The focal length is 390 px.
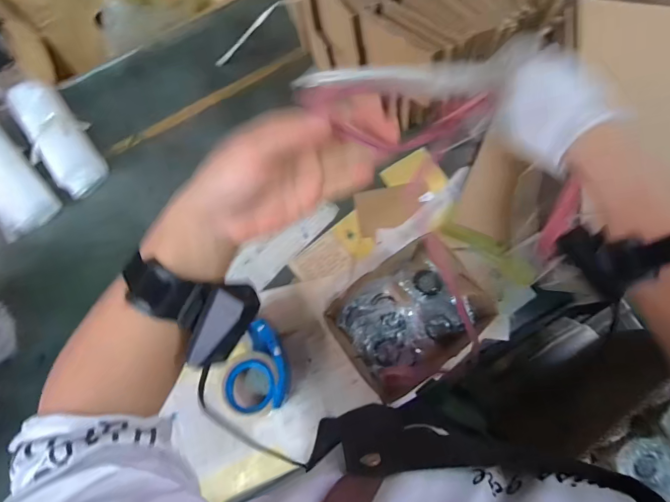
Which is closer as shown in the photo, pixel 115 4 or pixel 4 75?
pixel 4 75

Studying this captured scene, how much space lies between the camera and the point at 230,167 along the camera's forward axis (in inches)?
10.07

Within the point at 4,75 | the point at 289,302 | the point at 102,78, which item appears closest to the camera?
the point at 289,302

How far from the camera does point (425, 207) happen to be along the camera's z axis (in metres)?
0.65

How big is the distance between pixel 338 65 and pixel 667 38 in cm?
53.0

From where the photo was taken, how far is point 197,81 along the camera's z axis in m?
0.88

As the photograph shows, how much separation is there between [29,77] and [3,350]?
71.8cm

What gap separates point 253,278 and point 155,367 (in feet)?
1.08

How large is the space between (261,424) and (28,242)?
53.8cm

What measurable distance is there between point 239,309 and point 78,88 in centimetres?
73.8

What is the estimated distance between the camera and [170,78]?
85.6cm

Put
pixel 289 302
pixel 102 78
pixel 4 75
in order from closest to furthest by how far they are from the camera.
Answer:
pixel 289 302 < pixel 102 78 < pixel 4 75

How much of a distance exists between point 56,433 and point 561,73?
45.0 centimetres

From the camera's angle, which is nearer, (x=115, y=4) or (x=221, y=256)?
(x=221, y=256)

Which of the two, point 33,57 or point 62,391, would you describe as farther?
point 33,57

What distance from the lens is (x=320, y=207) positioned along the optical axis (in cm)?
68.2

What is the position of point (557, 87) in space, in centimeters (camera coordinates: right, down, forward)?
(17.2, -12.6, 28.8)

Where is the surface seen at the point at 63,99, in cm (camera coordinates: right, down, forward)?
(-51.0, -28.7, 76.2)

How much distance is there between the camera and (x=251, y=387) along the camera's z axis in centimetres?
61.8

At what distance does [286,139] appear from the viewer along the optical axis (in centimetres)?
25.8

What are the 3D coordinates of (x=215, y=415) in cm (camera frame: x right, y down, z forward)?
(-11.3, 15.8, 37.6)

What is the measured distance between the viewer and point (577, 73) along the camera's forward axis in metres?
0.28

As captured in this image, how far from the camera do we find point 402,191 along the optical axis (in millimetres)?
665
